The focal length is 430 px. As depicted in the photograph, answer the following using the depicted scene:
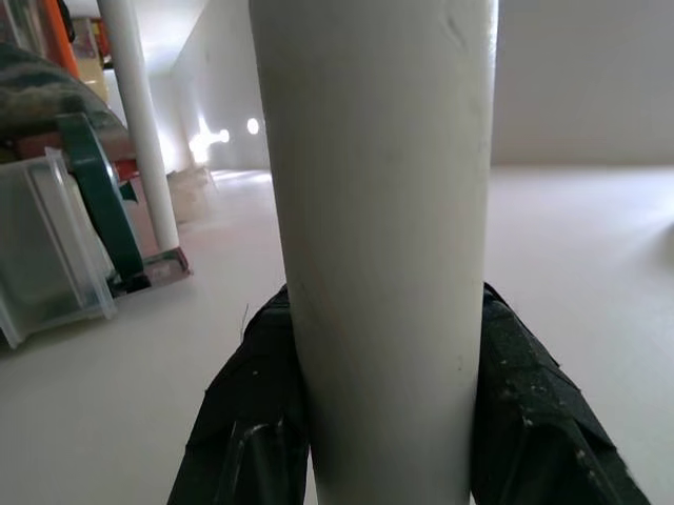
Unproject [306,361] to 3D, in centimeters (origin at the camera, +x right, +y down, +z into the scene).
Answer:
(-0.5, 1.8, 6.6)

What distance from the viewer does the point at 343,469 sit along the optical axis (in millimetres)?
68

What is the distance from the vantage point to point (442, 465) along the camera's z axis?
0.218 feet

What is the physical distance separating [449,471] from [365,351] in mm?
26

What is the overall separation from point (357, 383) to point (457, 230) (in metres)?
0.03

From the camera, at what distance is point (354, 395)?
0.06m

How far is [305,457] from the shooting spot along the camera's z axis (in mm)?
67

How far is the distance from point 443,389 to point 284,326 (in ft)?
0.09

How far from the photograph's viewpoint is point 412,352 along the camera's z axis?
60 mm

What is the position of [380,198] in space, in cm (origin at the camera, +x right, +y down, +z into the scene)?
(0.6, -0.6, 5.6)

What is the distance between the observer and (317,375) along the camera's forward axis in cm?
6.5

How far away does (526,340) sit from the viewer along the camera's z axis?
0.07 metres

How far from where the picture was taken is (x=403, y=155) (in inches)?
2.15

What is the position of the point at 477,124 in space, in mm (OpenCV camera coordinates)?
(19, -16, 56)

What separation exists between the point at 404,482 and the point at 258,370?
2.9cm

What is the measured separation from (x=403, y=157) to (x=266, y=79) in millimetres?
22

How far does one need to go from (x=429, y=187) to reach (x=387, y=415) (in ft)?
0.11

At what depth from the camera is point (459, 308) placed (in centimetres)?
6.0
